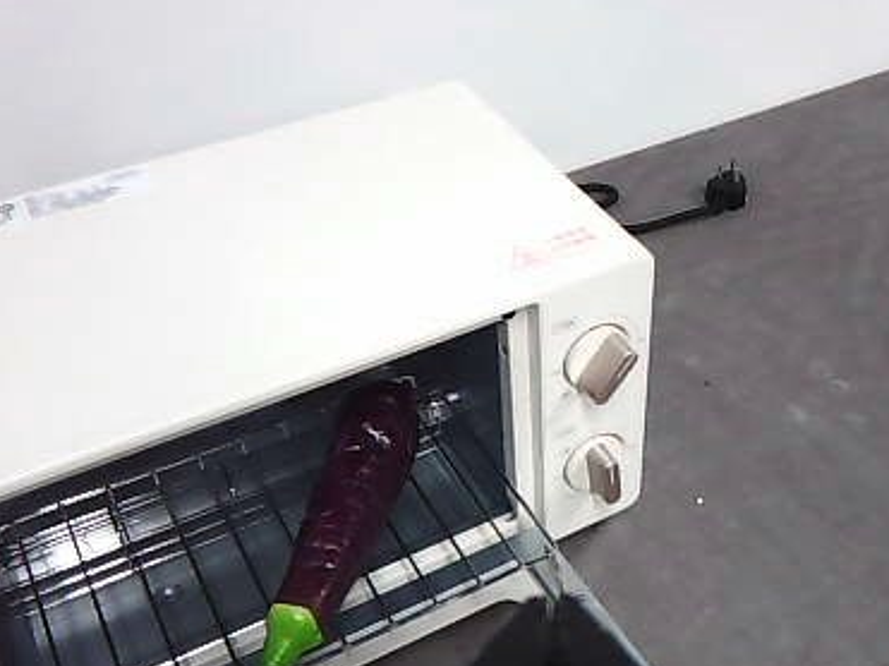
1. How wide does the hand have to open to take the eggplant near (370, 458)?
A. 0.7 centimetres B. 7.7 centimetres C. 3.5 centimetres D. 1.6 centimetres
C. 3.5 centimetres
